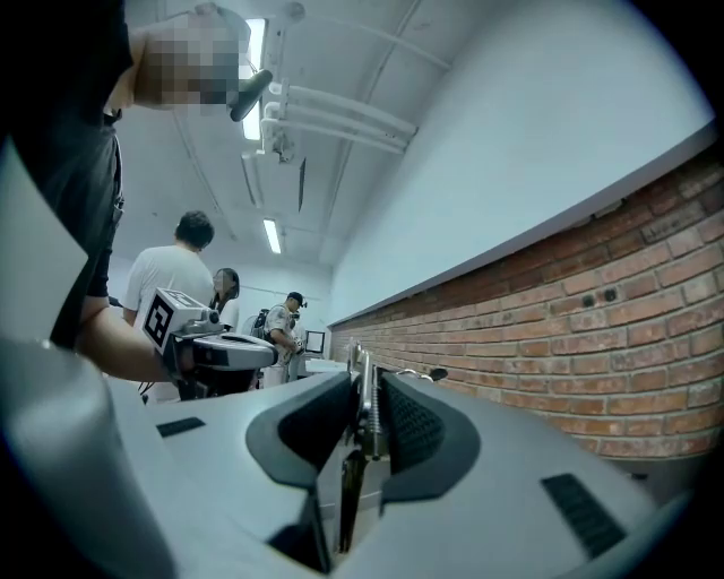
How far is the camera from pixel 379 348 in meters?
1.495

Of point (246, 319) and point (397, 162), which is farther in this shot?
point (246, 319)

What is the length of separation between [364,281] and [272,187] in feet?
5.466

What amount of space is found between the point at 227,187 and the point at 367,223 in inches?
103.71

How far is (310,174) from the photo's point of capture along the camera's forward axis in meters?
2.080

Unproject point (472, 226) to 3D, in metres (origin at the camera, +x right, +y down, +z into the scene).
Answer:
(0.423, -0.245, 0.590)

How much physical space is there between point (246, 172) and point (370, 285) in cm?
198.3

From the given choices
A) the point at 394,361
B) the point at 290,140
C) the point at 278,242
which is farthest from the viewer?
the point at 278,242

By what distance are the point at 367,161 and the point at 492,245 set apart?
76.50 inches

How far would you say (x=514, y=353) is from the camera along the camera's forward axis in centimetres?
46.7

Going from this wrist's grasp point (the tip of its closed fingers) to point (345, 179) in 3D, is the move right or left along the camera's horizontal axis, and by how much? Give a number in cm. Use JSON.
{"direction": "left", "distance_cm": 25.5}

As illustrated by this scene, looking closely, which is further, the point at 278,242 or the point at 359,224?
the point at 278,242

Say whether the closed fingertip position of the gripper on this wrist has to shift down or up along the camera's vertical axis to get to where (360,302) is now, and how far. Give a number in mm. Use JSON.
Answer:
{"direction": "down", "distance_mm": 96}

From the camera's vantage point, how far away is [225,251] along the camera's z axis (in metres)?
3.837

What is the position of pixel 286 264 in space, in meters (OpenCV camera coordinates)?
(-2.129, -0.670, 4.393)

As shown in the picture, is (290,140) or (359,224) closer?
(290,140)

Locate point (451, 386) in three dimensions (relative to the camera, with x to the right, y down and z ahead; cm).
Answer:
(40.6, 45.7, 68.9)

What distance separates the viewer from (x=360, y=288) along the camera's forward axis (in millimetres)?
1907

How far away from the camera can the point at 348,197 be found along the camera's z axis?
2.378 metres

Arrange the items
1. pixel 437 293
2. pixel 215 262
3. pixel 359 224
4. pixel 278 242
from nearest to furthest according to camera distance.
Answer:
1. pixel 437 293
2. pixel 359 224
3. pixel 278 242
4. pixel 215 262

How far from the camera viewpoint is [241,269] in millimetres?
3945

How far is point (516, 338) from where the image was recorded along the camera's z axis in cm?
47.2

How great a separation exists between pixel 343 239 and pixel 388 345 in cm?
266.9

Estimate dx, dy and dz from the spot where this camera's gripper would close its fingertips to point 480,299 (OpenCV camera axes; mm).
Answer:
(499, -8, 546)

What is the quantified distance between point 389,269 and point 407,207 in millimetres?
469

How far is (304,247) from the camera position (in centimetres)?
390.5

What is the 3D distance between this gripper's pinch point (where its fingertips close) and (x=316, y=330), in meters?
4.411
